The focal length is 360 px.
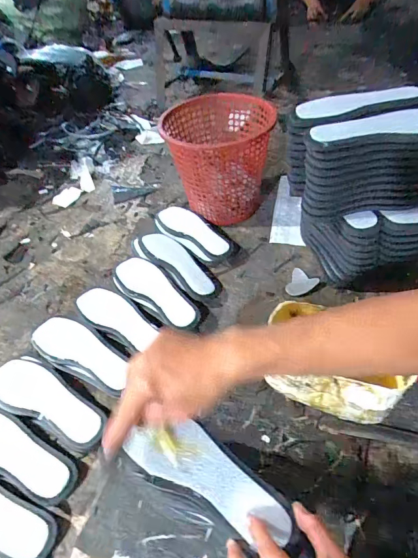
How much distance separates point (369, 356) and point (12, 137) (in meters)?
1.283

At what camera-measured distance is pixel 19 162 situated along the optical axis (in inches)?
46.28

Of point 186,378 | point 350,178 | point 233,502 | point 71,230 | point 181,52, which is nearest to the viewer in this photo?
point 186,378

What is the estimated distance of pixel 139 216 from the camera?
39.02 inches

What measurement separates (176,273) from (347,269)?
351 mm

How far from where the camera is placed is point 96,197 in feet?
3.486

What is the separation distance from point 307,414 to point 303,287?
0.262 metres

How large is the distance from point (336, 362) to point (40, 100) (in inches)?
53.92

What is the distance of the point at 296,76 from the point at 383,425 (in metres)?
1.321

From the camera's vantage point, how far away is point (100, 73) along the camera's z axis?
158.2cm

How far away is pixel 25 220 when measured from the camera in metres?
1.018

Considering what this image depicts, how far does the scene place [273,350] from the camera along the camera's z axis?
0.340 metres

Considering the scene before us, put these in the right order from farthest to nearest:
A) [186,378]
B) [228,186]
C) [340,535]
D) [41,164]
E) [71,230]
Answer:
[41,164] > [71,230] > [228,186] > [340,535] > [186,378]

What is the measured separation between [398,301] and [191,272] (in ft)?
1.626

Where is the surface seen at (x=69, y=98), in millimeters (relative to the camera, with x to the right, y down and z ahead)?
(-533, -689, 1378)

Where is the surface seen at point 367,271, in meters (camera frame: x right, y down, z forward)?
(0.309, -0.014, 0.707)

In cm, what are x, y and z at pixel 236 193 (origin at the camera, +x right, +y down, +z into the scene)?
(6.5, -20.5, 86.6)

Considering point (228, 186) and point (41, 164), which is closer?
point (228, 186)

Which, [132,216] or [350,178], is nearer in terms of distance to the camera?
[350,178]

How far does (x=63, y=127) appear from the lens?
4.298 ft

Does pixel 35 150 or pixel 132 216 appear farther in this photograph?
pixel 35 150

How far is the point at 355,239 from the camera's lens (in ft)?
2.185

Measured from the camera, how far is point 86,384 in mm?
662
